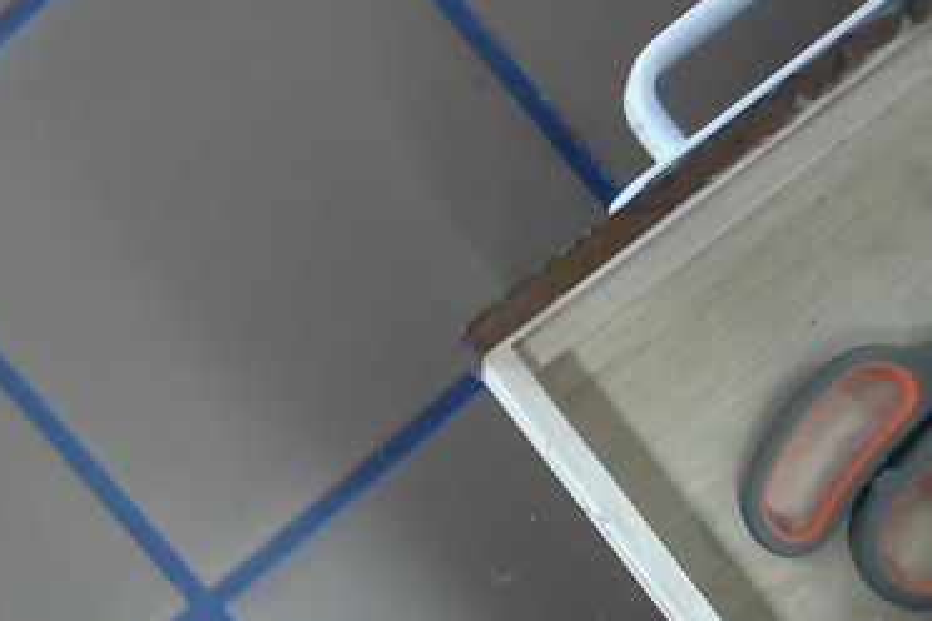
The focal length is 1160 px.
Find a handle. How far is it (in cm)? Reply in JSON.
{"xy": [835, 434], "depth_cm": 36.0}
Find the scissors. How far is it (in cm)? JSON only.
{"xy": [885, 436], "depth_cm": 35.6}
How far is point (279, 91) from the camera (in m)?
0.488
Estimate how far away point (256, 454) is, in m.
0.493
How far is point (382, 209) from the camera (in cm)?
48.8
